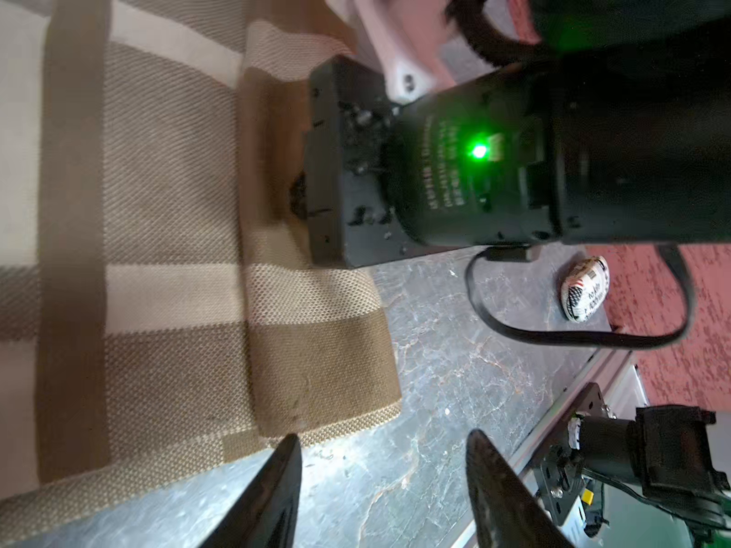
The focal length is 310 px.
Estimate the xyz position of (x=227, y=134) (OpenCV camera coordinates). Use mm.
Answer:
(-86, -82, 198)

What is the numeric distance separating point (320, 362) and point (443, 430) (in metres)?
0.147

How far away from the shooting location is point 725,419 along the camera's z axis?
250 millimetres

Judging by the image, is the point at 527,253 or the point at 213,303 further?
the point at 213,303

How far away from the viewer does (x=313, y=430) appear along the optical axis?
177 millimetres

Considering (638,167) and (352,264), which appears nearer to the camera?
(638,167)

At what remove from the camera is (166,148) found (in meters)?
0.179

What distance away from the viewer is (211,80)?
0.202 metres

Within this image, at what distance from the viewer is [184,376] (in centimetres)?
16.5

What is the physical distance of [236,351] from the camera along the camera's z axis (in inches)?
7.04

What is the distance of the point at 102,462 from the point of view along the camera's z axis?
14.5 centimetres

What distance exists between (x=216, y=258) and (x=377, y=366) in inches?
4.50

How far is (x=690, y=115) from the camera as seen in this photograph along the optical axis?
64 mm

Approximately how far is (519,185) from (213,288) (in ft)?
0.524

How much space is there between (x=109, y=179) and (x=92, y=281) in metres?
0.049

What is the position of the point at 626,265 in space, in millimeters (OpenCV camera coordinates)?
(490, -16, 544)

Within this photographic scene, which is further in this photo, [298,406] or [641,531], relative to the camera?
[641,531]

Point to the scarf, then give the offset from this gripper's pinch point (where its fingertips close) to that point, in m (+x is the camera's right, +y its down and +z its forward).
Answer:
(163,189), offset (-0.115, -0.093, 0.078)
